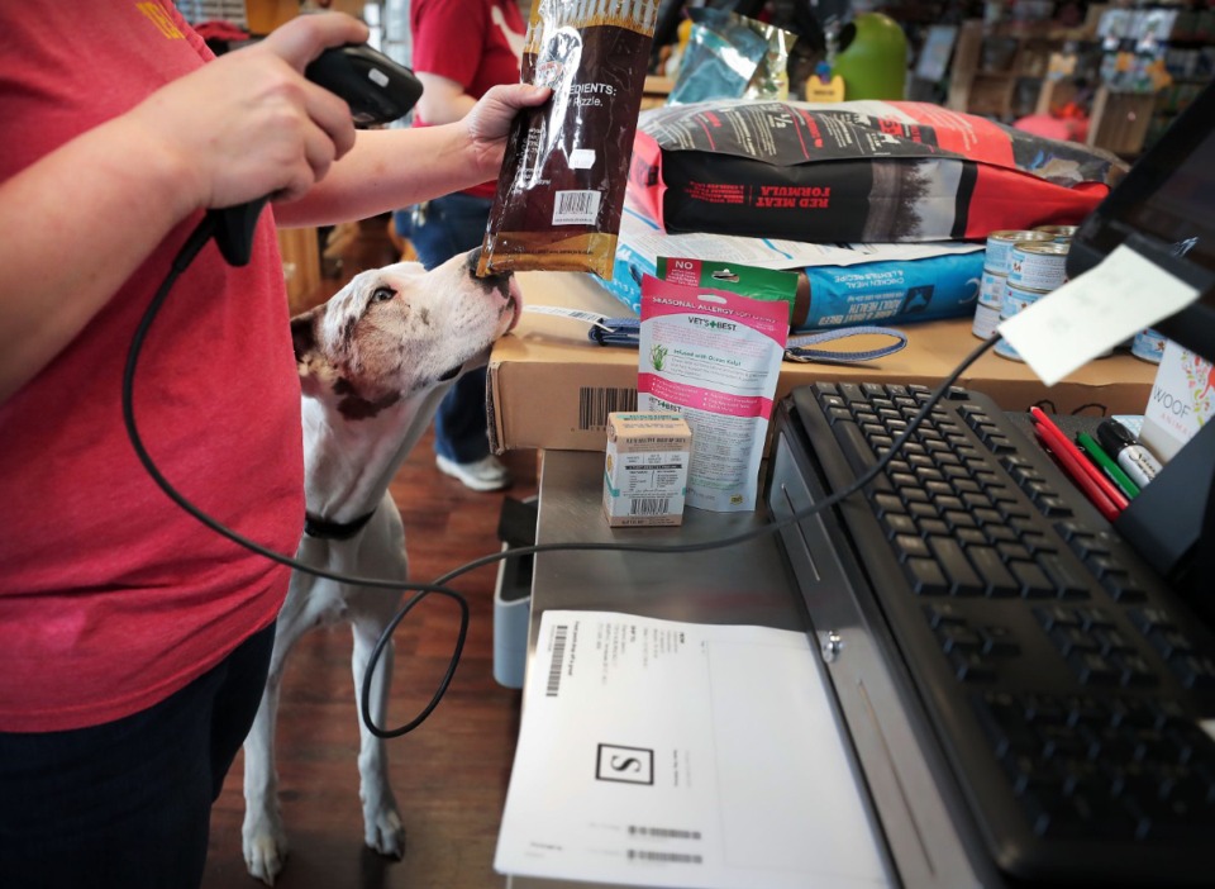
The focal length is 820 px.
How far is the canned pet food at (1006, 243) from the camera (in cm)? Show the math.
Opposite edges: (985, 271), (1040, 230)
Physical span parallel to the image plane ≈ 7.6 cm
Span in pixels = √((1040 - 985)² + (271 - 230)²) = 69 px
Depth = focal length · physical span / span in pixels = 820 · 7.6 / 69 = 90.3 cm
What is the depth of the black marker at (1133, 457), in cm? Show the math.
Opposite edges: (1101, 422), (1153, 478)
Physical span parallel to the image plane ≈ 5.9 cm
Span in pixels = √((1153 - 1101)² + (478 - 422)²) = 76 px
Depth = focal length · physical span / span in pixels = 820 · 5.9 / 76 = 63.7 cm
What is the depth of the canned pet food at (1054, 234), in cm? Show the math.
Opposite edges: (1035, 230), (1076, 232)
Physical span parallel to the image plane ≈ 4.9 cm
Span in pixels = √((1076 - 1035)² + (232 - 230)²) = 41 px
Depth = focal length · physical span / span in pixels = 820 · 4.9 / 41 = 98.0 cm
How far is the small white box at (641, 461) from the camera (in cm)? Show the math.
Opposite edges: (646, 411), (646, 527)
Physical span parallel to the image plane ≈ 9.4 cm
Span in pixels = 527 - 411 = 116 px
Depth = focal length · physical span / span in pixels = 820 · 9.4 / 116 = 66.4 cm
